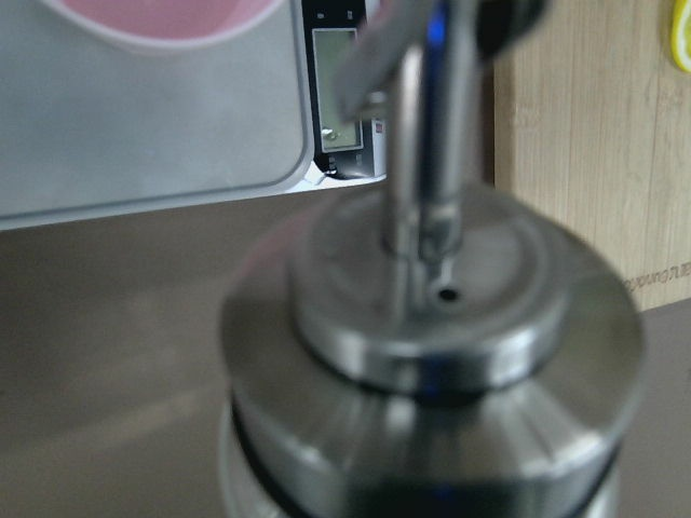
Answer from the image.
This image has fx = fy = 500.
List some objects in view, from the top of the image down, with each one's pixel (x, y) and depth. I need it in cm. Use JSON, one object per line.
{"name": "wooden cutting board", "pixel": [593, 110], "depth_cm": 29.3}
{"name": "digital kitchen scale", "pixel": [90, 127], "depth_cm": 18.6}

